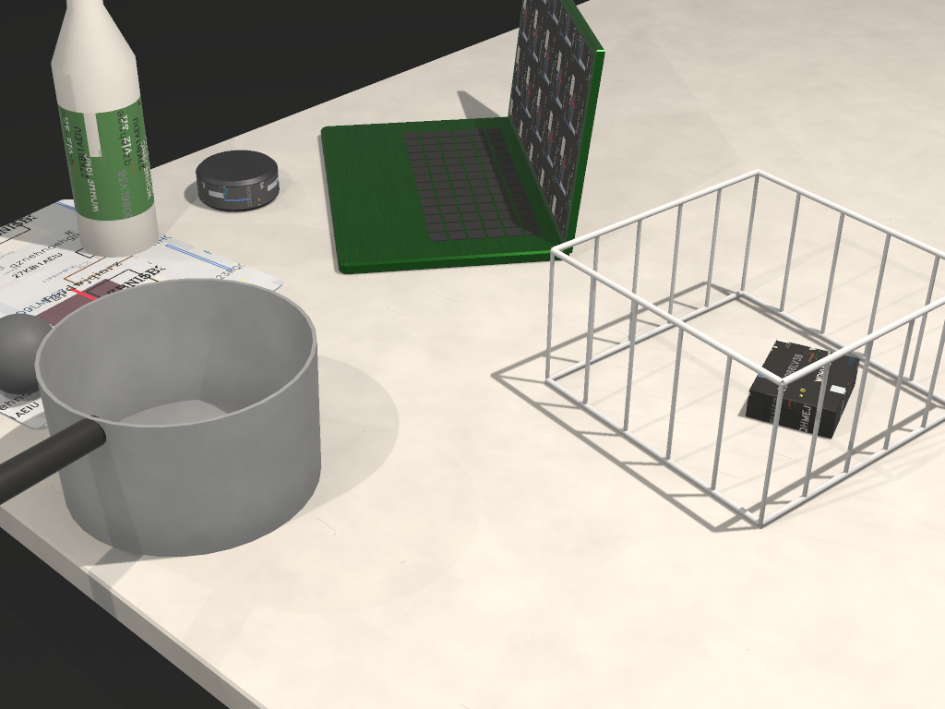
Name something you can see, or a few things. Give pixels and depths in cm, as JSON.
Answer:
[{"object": "ball", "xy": [20, 352], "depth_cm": 109.8}, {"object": "can", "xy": [237, 180], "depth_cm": 140.8}]

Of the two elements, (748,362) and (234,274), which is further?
(234,274)

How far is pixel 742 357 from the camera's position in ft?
3.144

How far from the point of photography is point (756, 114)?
164.9 centimetres

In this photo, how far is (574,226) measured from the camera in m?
1.322

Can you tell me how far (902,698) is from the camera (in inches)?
34.08

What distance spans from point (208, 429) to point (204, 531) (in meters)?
0.087

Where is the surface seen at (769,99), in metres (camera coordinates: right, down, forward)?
(0.365, -0.314, 1.691)

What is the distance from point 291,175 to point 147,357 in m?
0.453

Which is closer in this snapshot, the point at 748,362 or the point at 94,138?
the point at 748,362

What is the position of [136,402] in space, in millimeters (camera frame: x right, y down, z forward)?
(-271, 38, 1109)

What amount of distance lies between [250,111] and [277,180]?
2.039 m

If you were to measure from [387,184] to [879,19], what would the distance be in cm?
87.2

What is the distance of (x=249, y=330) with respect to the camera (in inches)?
42.88

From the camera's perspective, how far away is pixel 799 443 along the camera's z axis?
1092 mm

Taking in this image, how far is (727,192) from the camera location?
147.1 cm

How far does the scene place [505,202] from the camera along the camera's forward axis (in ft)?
4.655

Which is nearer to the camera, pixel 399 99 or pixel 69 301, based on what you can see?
pixel 69 301
